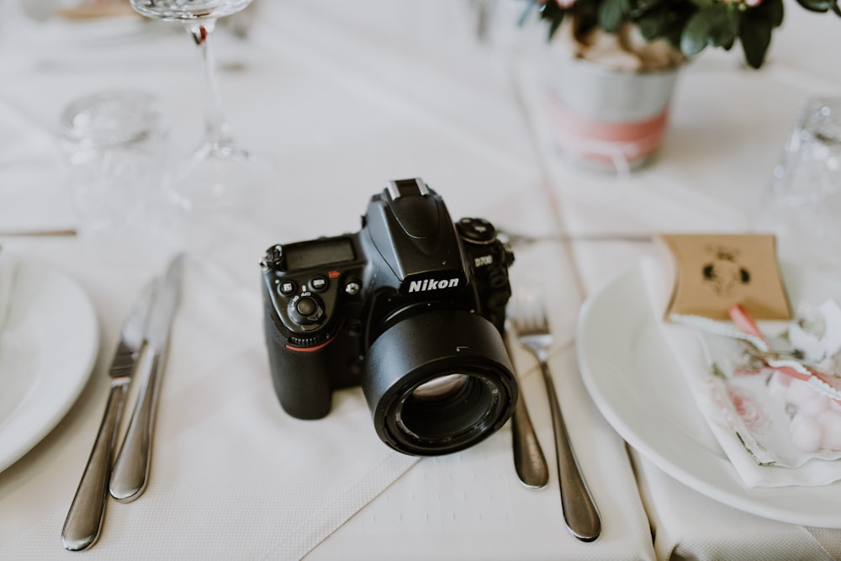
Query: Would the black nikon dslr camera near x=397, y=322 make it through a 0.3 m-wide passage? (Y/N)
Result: Y
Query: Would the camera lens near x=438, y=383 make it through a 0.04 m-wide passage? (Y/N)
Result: N
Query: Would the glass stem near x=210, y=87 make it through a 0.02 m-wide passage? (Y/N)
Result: Y
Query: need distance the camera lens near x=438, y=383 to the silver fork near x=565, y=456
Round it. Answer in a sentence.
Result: From the camera lens near x=438, y=383 to the silver fork near x=565, y=456 it is 3 in.
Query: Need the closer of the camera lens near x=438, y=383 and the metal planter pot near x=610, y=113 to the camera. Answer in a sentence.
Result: When the camera lens near x=438, y=383 and the metal planter pot near x=610, y=113 are compared by distance to the camera, the closer is the camera lens.
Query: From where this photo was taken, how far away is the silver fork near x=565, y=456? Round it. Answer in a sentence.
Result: The estimated depth of the silver fork near x=565, y=456 from the camera is 22 in.
